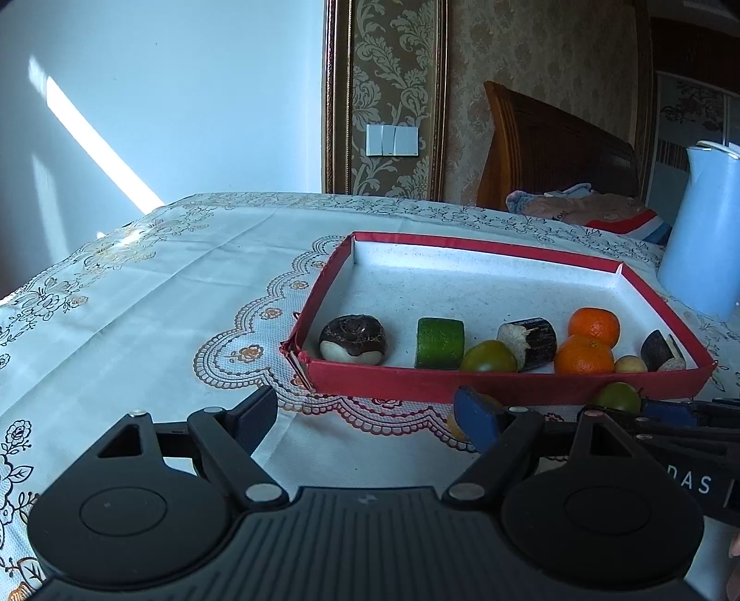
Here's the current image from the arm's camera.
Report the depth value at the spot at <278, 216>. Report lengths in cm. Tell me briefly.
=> From the viewpoint of this photo, the spot at <278, 216> is 51.2 cm away.
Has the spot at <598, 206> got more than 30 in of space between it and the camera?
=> Yes.
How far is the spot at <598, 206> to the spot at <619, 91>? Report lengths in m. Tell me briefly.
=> The 3D distance between the spot at <598, 206> and the spot at <619, 91> comes to 1.326 m.
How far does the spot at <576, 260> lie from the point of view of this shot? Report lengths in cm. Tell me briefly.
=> The estimated depth of the spot at <576, 260> from the camera is 32.7 cm.
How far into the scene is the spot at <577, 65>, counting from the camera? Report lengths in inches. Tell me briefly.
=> The distance from the camera to the spot at <577, 65> is 47.8 in.
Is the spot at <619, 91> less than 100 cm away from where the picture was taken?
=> No.
